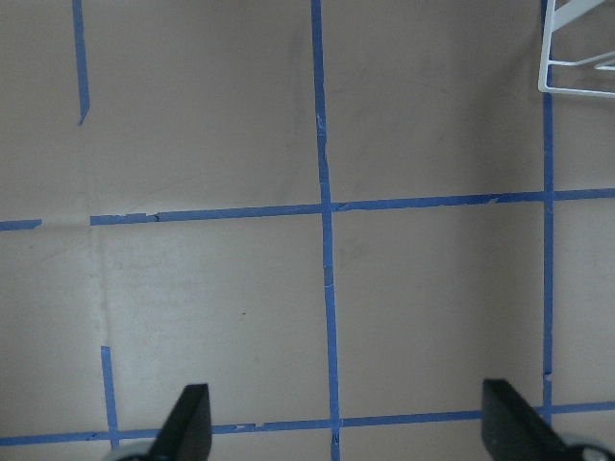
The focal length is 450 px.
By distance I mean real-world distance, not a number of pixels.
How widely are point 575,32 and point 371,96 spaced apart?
221 mm

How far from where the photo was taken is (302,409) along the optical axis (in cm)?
49.7

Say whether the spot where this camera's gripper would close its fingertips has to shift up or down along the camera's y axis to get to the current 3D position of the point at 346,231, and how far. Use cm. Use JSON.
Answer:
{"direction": "up", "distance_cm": 5.6}

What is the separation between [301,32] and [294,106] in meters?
0.075

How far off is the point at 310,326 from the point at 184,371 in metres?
0.148

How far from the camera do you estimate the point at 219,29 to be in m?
0.457

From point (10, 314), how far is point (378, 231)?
40.8cm

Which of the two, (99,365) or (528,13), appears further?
(99,365)

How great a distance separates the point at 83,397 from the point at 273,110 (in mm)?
376

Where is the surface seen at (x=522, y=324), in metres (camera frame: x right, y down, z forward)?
(0.234, 0.103, 0.491)

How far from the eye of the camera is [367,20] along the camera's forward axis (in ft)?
1.503

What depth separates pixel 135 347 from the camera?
0.487 metres

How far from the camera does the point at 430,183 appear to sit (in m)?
0.475

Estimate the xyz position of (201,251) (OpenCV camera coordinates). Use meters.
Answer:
(-0.116, 0.022, 0.479)

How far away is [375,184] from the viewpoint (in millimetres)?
474

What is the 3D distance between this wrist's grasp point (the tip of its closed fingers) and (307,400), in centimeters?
36.0

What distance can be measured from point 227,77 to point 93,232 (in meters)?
0.217

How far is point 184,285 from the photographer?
1.581ft

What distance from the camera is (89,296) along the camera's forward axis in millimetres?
481

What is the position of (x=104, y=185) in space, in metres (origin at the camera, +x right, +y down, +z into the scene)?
(-0.216, -0.047, 0.471)

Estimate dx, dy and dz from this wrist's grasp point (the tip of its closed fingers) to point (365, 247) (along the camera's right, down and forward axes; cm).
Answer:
(4.8, -4.0, 32.0)

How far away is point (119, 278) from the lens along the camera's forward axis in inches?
18.90

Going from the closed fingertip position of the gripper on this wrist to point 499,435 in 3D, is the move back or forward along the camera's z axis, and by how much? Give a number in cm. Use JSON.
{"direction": "back", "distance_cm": 2.8}

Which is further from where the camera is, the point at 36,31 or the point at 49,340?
the point at 49,340
